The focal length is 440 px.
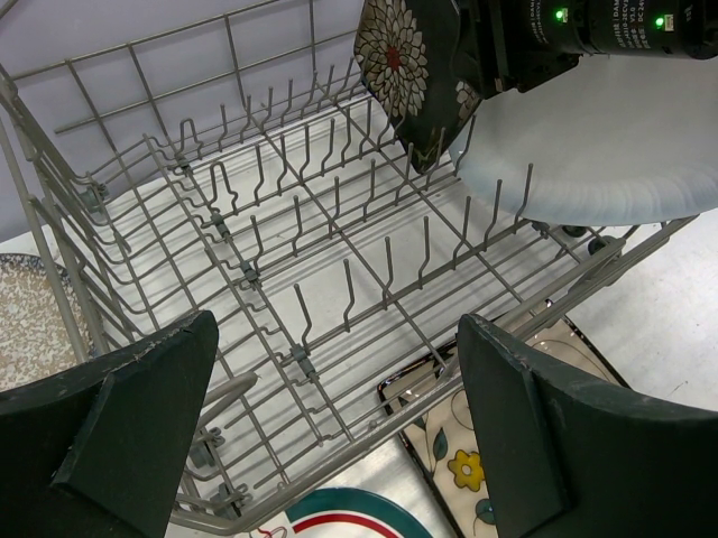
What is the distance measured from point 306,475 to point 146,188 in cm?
43.1

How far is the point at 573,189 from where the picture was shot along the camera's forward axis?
0.422 m

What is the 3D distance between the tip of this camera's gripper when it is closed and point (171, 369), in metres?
0.055

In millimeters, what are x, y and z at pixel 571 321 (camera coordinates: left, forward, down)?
(-226, 447, 49)

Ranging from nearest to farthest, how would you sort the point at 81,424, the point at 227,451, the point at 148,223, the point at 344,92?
1. the point at 81,424
2. the point at 227,451
3. the point at 148,223
4. the point at 344,92

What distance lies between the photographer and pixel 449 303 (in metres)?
0.469

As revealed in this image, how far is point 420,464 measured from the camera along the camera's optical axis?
1.236 ft

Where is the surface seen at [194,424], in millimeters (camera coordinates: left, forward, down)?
(47, 131, 45)

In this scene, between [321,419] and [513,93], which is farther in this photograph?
[513,93]

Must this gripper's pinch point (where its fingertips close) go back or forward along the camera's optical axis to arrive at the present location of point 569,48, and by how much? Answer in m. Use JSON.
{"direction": "forward", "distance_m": 0.117}

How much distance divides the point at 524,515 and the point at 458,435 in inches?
12.69

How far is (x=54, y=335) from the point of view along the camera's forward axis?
443 millimetres

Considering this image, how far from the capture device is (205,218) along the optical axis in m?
0.515

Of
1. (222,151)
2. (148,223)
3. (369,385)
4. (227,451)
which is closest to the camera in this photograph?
(227,451)

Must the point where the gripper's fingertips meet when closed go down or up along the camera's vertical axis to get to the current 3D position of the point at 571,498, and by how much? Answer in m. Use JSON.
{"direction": "down", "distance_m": 0.021}

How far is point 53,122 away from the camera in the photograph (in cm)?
46.6

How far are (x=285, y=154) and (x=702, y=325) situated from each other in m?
0.510

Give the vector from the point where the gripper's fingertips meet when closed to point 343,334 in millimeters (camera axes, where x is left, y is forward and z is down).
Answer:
(2, 301, 46)

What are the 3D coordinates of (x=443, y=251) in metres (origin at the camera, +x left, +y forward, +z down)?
(-0.106, 0.501, -0.025)

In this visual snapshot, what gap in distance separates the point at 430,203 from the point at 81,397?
47.6 cm

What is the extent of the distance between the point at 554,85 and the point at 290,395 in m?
0.386

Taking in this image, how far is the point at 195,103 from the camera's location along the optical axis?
1.777 feet

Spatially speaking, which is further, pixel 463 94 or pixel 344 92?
pixel 344 92

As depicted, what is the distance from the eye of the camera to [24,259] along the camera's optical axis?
480 mm

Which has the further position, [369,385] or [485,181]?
[485,181]

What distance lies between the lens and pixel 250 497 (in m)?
0.363

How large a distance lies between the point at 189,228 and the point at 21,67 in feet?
0.700
